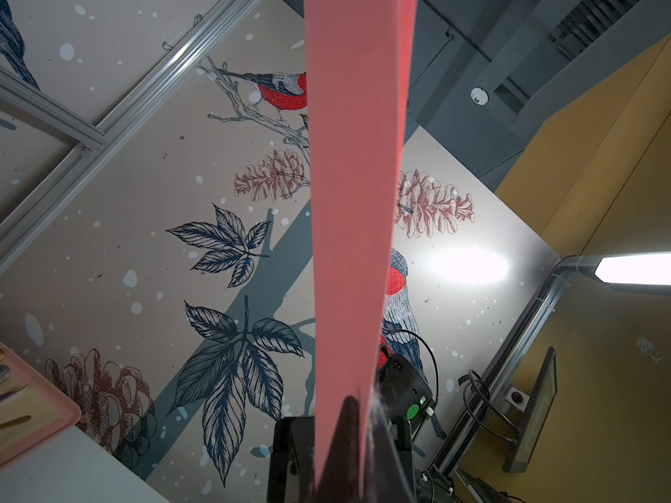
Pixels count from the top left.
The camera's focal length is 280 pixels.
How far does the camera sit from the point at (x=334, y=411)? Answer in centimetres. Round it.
Its depth is about 10 cm.
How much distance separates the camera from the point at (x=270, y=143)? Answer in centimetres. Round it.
Around 69 cm.
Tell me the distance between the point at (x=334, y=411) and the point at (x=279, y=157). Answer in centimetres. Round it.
Best guess: 66 cm.
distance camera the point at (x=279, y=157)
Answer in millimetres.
The depth is 686 mm.
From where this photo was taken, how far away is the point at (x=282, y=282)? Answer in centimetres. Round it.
That's 67 cm.
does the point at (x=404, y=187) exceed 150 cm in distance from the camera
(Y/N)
N
